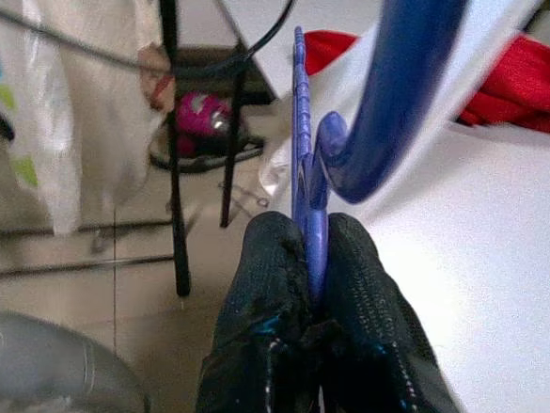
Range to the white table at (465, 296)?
~11.4 inches.
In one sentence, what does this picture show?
It shows a gripper with dark fingers grasping a blue hanger next to a white surface, with a tiled floor below.
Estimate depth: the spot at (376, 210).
~13.7 inches.
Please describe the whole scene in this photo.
Two dark gripper fingers are holding a blue plastic hanger beside a white surface, with some red fabric lying near the top. Below and to the left is a tiled floor with thin dark metal legs standing on it. Pale, draped material hangs at the left, and a bright pink object sits in the background.
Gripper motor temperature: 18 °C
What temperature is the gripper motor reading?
The gripper motor is reading 18 °C.
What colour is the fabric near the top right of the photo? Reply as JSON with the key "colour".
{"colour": "red"}
